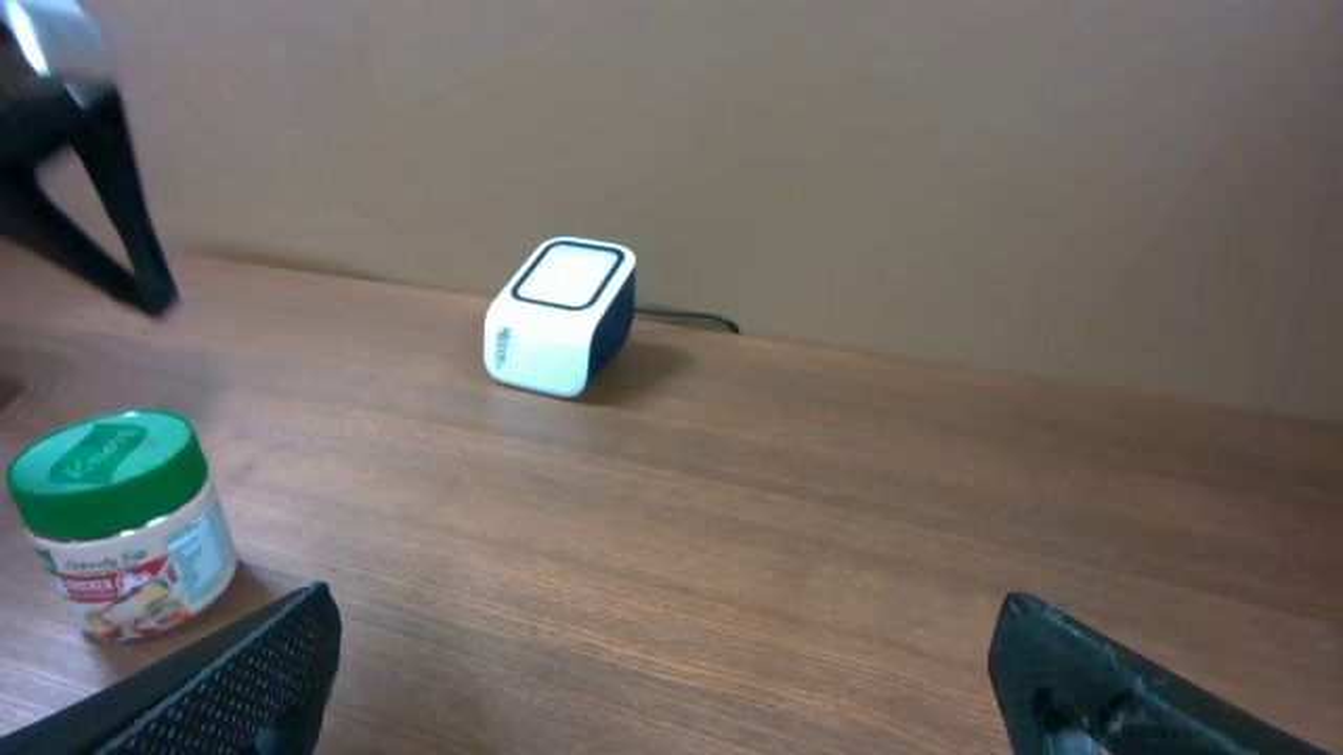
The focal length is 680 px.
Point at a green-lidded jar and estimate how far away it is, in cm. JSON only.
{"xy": [110, 479], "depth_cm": 27.2}
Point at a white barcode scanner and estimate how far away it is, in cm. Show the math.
Position in the image: (561, 311)
Opposite edges: (493, 301), (629, 328)
Size in the image = √((629 − 493)² + (328 − 301)²) = 139 px
Actual size ≈ 10.8 cm
Depth = focal length × actual size / size in the image = 680 × 10.8 / 139 = 52.8 cm
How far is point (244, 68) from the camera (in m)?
0.650
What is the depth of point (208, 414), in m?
0.474
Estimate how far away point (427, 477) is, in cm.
41.8
